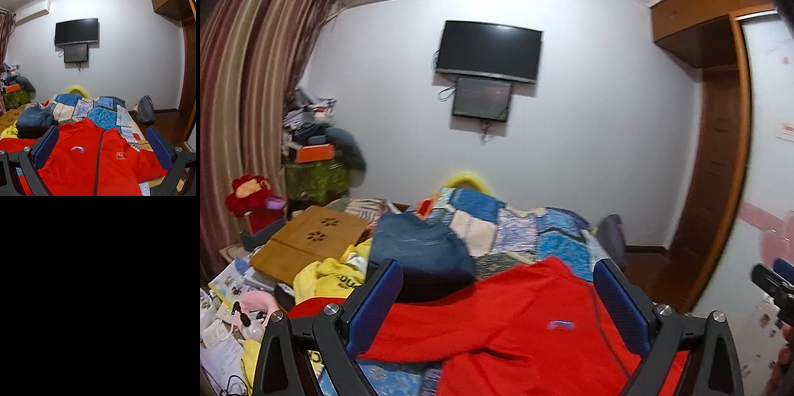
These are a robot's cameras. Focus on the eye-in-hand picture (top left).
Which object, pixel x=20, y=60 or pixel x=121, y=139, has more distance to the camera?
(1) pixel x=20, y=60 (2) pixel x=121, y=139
1

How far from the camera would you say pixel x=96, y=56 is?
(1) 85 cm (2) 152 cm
2

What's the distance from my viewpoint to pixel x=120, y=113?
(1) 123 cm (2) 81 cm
2

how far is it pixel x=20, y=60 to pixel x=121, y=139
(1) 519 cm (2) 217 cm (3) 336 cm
2

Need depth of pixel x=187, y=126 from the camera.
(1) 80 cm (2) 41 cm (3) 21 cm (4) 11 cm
1

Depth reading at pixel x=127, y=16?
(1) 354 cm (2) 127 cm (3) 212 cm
2

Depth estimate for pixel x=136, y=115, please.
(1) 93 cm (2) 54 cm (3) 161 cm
3

